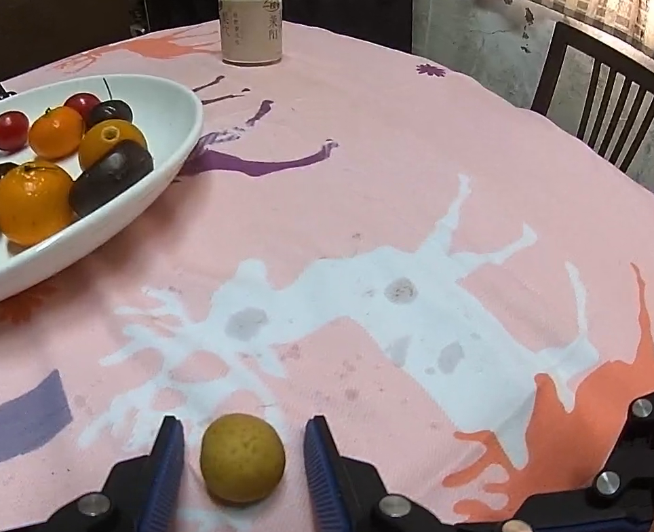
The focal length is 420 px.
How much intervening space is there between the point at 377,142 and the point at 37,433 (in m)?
0.252

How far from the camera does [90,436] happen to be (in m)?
0.109

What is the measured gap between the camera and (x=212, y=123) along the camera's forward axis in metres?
0.273

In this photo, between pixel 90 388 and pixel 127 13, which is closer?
pixel 90 388

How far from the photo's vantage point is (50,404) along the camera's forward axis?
0.372 ft

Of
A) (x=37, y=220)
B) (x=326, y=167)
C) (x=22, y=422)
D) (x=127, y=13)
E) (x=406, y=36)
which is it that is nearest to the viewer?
(x=22, y=422)

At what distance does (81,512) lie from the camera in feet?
0.200

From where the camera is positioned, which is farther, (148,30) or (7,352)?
(148,30)

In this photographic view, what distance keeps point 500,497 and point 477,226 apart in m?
0.142

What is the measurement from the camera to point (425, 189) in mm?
236

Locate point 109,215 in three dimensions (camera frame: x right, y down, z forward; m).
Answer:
(-0.079, -0.021, 0.139)

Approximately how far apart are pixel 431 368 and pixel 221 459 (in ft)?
0.277

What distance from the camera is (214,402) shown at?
0.126m

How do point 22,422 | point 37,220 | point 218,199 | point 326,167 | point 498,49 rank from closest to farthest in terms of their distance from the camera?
point 22,422
point 37,220
point 218,199
point 326,167
point 498,49

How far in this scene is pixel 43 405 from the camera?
112 mm

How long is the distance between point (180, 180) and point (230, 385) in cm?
13.3

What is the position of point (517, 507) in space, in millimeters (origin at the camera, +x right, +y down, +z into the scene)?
(67, 75, 111)

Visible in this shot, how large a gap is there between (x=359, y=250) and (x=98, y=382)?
12.3cm

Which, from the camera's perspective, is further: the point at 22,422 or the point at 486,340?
the point at 486,340

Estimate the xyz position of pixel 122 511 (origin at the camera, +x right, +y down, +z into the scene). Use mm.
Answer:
(-40, 50, 67)

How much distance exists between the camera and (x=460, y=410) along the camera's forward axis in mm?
136

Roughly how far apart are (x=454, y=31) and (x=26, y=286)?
1634 mm

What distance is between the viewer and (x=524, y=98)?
130.5 centimetres
